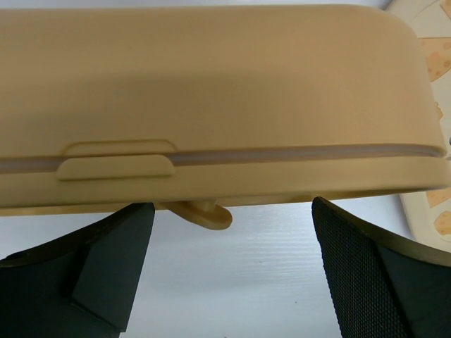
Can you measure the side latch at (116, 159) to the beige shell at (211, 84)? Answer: 1.5 inches
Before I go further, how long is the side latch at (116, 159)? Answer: 1.4 inches
